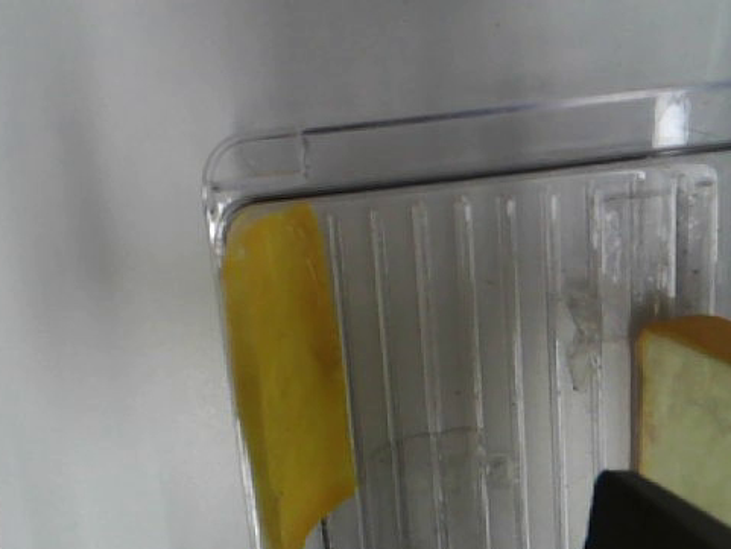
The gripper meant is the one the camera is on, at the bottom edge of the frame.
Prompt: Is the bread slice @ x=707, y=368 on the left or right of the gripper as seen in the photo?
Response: Right.

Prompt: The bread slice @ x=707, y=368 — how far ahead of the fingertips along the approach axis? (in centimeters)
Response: Approx. 5.7 cm.

